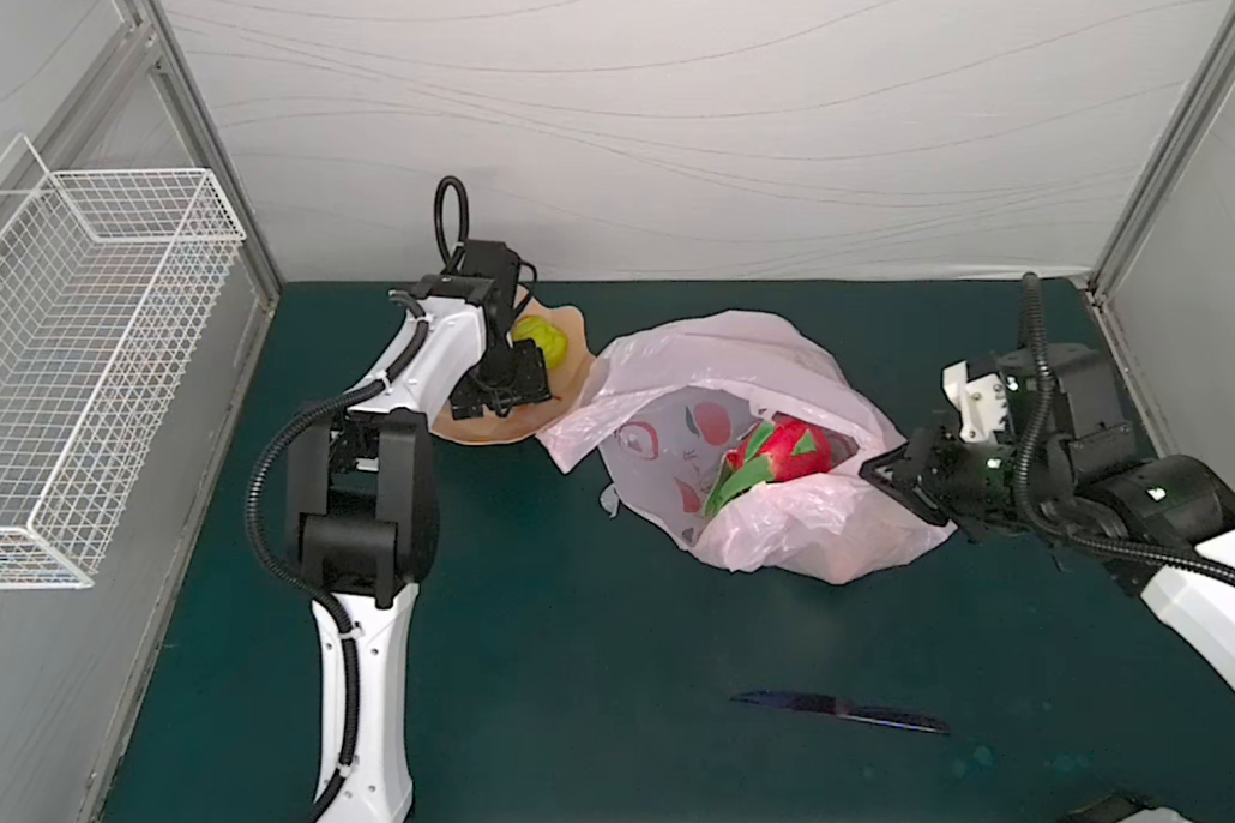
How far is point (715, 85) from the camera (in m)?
1.020
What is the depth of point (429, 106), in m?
1.050
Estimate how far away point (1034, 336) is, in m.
0.573
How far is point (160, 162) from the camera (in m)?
1.011
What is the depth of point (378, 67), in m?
1.017
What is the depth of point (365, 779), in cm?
63.8
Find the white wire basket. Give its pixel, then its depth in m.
(92, 293), 0.787 m
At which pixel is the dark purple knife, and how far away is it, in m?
(809, 702), 0.873 m
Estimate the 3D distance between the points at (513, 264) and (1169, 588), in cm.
64.4
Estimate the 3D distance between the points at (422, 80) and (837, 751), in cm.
85.1
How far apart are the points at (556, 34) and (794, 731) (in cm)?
77.8
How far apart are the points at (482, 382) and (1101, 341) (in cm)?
84.2
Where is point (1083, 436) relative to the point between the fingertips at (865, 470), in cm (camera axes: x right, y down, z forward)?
9.5, -4.6, -19.5
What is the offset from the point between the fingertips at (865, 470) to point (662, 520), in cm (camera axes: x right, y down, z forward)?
-17.6, 6.9, 14.6
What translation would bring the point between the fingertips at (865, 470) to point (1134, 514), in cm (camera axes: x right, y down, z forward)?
10.0, -0.5, -24.7
